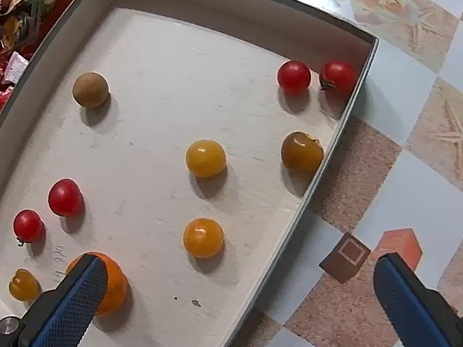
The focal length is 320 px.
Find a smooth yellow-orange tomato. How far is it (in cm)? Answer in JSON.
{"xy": [202, 234], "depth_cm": 16.2}
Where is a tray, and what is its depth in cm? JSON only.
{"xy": [188, 51], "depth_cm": 20.5}
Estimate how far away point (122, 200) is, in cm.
18.7
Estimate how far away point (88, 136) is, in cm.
20.0
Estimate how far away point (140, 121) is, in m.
0.197
